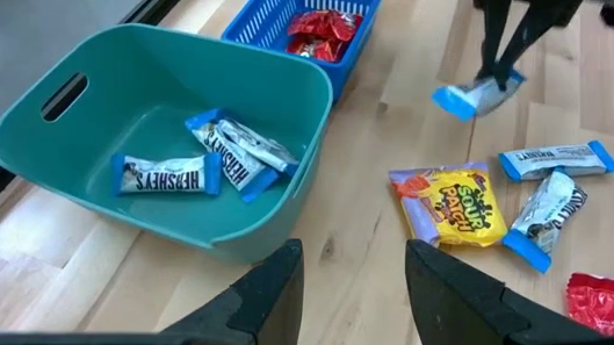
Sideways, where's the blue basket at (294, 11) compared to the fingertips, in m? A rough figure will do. Left 0.04 m
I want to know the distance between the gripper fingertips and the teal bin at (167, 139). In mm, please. About 269 mm
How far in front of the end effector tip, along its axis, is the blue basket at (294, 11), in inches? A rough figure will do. About 14 in
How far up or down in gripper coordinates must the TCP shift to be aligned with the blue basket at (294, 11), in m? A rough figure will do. Up 0.10 m
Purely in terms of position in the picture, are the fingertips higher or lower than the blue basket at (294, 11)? Lower
